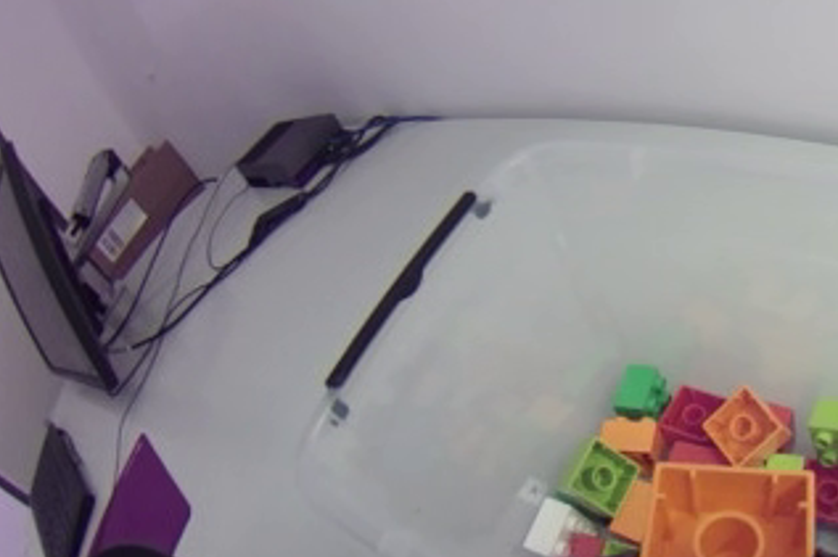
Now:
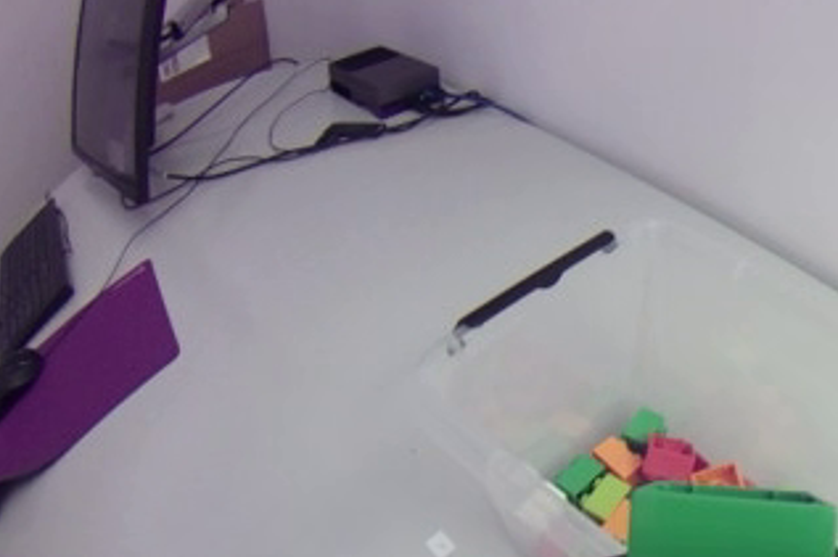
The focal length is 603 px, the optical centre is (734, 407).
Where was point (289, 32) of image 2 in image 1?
[204, 156]
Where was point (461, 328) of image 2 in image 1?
[330, 391]
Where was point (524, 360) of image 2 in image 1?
[439, 383]
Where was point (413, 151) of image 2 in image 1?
[337, 204]
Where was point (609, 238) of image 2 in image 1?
[471, 201]
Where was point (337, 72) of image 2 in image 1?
[245, 168]
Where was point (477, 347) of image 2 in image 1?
[362, 399]
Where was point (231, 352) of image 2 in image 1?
[234, 487]
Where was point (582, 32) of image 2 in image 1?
[441, 7]
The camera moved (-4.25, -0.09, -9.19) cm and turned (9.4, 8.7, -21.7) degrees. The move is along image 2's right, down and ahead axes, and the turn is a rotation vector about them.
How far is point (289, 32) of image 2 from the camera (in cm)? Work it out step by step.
Match in image 1: (204, 156)
Lens distortion: too large to triangulate
Estimated depth ≈ 113.1 cm
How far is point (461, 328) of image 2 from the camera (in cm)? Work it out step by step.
Match in image 1: (330, 391)
Lens distortion: too large to triangulate
Estimated depth ≈ 26.4 cm
